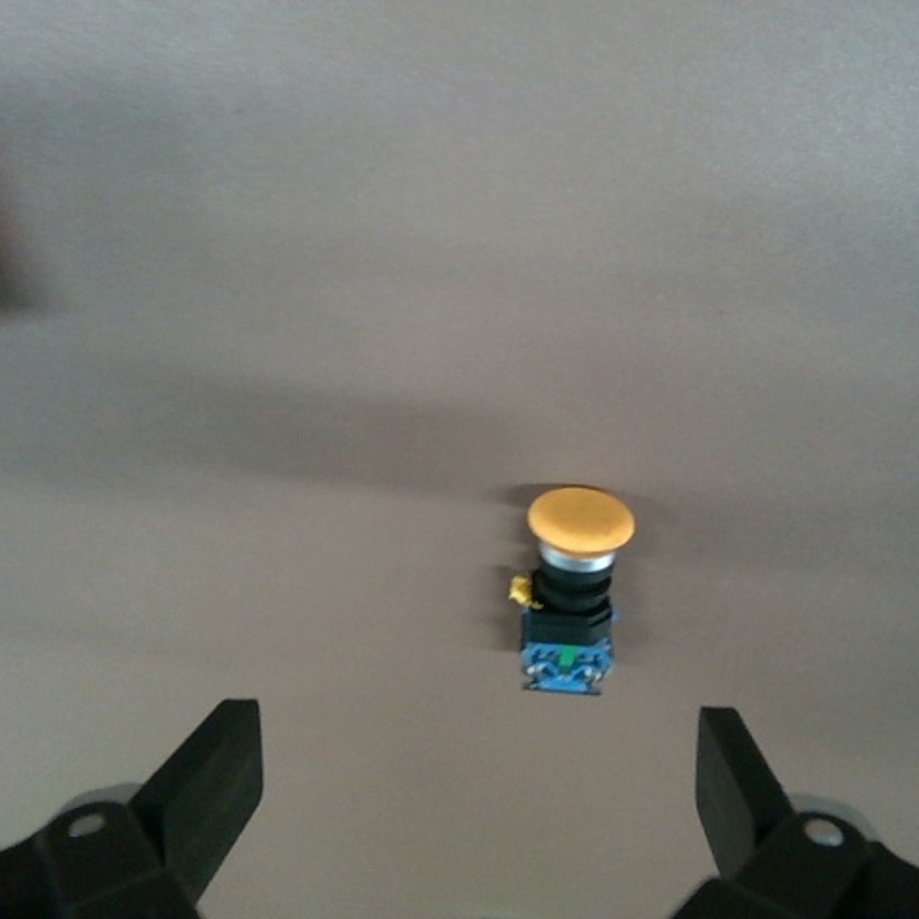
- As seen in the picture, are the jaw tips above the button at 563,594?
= no
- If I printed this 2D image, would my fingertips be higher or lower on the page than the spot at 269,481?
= lower
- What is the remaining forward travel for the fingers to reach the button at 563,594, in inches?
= 4.5
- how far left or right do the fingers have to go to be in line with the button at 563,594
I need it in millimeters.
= 24 right
